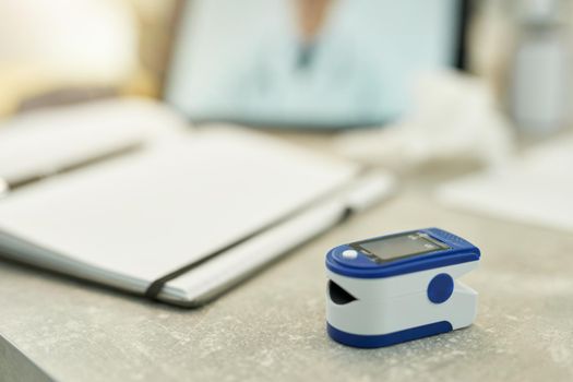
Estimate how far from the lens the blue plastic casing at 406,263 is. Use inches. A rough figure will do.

about 16 inches

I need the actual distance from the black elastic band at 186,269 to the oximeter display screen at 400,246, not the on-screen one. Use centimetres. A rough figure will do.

about 9 centimetres

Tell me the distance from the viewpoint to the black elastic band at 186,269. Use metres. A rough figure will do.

about 0.46 metres

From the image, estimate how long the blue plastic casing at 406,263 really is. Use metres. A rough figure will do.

about 0.05 metres

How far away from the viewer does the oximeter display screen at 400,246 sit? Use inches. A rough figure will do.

about 17 inches

